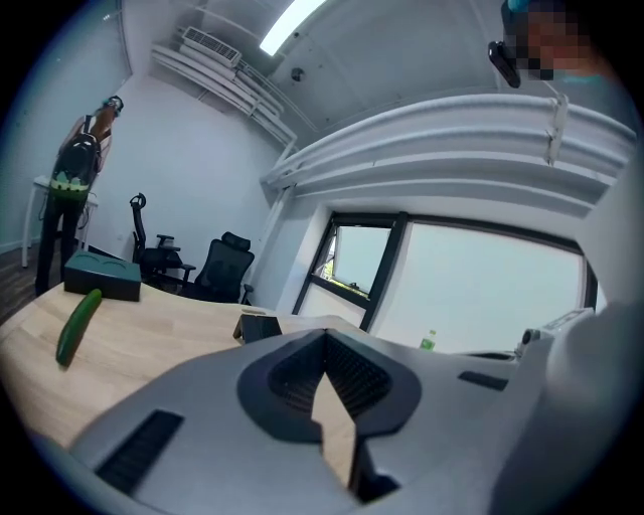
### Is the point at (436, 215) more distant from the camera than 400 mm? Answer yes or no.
yes

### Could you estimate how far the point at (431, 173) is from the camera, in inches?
around 35.7 in

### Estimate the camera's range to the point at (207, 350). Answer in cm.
around 28.5 cm

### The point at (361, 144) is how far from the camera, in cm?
around 100.1 cm

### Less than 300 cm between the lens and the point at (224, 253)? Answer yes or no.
yes

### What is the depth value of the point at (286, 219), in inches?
around 86.2 in

